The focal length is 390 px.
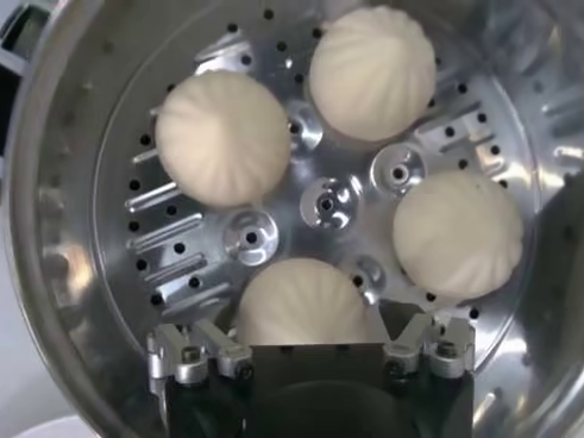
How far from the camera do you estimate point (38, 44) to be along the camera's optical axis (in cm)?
17.1

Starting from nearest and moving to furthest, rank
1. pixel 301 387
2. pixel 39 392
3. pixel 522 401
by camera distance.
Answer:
pixel 301 387 < pixel 522 401 < pixel 39 392

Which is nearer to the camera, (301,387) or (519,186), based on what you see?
(301,387)

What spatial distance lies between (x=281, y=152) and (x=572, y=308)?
0.590 ft

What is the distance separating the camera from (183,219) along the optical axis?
0.790 feet

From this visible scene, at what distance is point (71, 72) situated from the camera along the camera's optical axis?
0.187m

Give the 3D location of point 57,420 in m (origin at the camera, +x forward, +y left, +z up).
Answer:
(0.340, 0.205, -0.177)

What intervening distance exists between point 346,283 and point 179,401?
5.42 inches

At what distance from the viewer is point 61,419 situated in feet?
1.116

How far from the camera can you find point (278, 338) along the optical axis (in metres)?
0.233

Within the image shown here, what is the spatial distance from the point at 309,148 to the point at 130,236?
123 millimetres

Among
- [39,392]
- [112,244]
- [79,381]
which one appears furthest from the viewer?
[39,392]

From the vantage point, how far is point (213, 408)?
12.8 cm

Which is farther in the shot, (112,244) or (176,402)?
(112,244)

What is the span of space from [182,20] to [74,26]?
0.076 metres

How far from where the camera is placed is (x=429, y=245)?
0.721ft

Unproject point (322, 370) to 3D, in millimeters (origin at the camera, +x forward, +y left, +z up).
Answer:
(144, -12, -56)

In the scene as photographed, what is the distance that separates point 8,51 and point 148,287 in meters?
0.961

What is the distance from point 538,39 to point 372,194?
0.409 feet

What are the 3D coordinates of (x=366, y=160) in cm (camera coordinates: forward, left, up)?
(25.0, -4.8, 3.7)

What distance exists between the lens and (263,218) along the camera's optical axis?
0.800 ft

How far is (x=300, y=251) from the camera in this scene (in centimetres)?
24.4

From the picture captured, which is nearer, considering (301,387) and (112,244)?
(301,387)
